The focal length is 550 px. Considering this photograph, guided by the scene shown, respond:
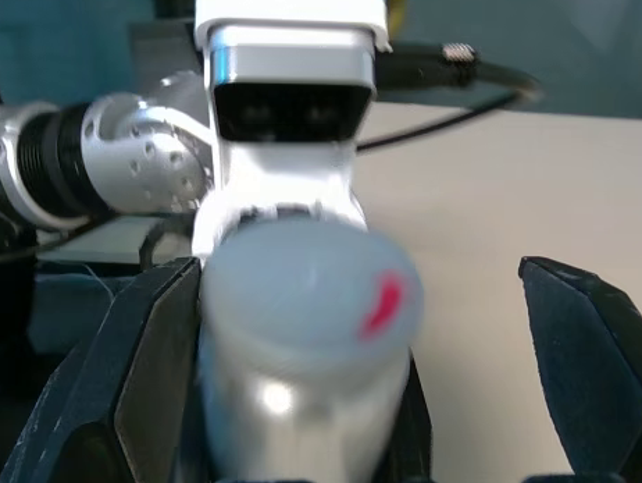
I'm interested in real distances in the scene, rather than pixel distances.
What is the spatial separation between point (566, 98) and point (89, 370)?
1.628 m

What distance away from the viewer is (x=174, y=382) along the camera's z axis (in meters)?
0.102

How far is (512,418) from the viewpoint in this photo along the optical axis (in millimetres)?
356

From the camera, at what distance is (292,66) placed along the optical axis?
0.499 ft

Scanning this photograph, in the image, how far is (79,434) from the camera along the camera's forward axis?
0.072 m

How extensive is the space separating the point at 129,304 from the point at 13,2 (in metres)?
1.511

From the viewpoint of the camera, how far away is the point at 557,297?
0.109 metres

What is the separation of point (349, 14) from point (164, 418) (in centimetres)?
11.5

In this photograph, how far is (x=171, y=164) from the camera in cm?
25.0

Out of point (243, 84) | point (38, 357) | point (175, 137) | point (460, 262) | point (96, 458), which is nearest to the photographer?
point (96, 458)

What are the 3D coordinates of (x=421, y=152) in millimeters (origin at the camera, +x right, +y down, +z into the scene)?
(113, -100, 617)

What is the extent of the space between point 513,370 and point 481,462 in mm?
80

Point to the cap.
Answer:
[306, 283]

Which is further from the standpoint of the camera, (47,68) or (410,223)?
(47,68)

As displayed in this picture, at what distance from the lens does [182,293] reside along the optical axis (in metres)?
0.116

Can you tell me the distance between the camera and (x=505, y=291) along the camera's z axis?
44.7 centimetres

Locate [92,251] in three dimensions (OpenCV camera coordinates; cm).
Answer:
(-61.0, 2.5, 145.0)
